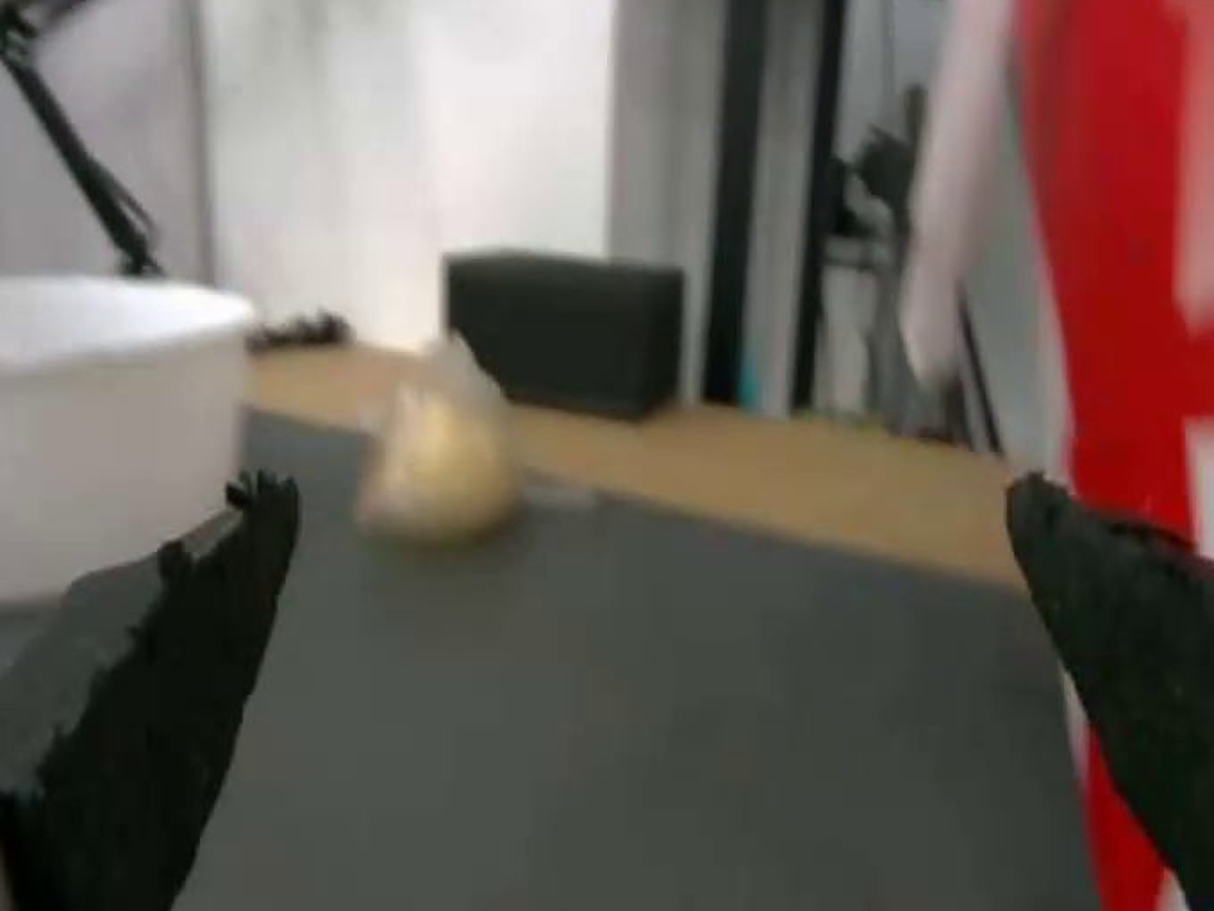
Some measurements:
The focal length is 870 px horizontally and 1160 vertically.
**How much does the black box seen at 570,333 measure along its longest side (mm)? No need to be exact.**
approx. 214 millimeters

